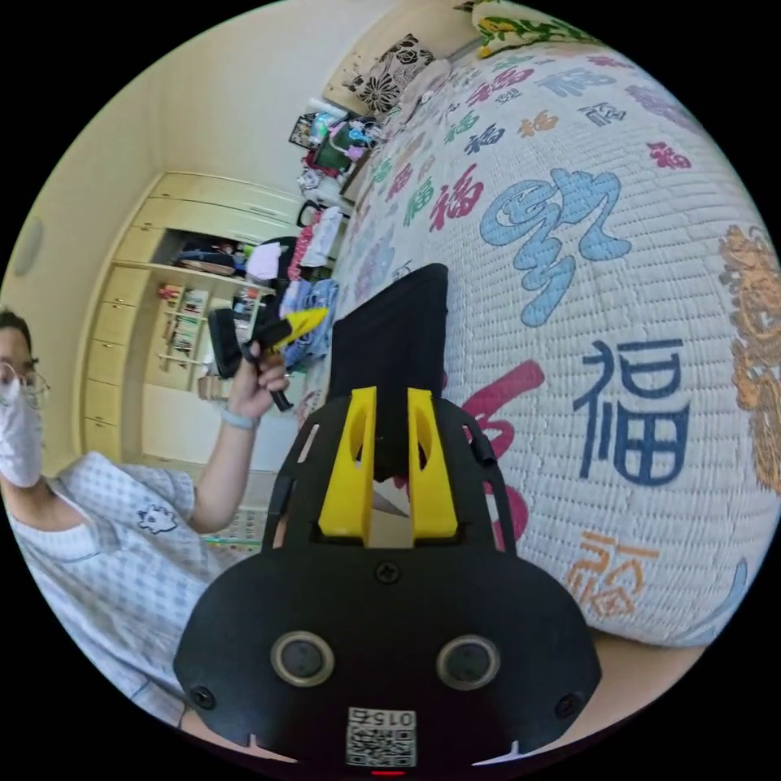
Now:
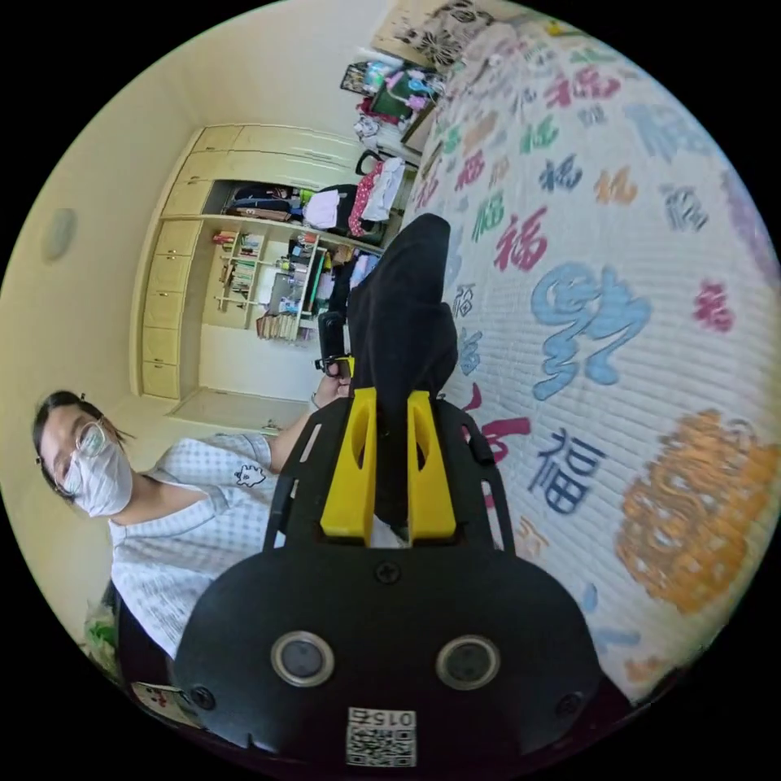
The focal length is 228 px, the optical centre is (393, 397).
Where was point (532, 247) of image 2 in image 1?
[468, 195]
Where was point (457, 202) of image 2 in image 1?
[388, 209]
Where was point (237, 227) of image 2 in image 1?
[183, 281]
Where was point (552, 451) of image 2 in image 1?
[596, 386]
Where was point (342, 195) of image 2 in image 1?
[283, 248]
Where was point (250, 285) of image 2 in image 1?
[193, 344]
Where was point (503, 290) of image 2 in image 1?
[444, 244]
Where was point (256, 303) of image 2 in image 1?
[198, 362]
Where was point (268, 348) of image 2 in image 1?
[210, 410]
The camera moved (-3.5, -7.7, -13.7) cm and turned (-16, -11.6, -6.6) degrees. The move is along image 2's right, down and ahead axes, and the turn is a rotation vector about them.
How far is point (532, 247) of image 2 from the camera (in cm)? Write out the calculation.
Match in image 1: (468, 195)
Lens distortion: too large to triangulate
Estimated depth ≈ 24.7 cm
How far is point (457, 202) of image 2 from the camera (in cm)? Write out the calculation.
Match in image 1: (388, 209)
Lens distortion: too large to triangulate
Estimated depth ≈ 43.7 cm
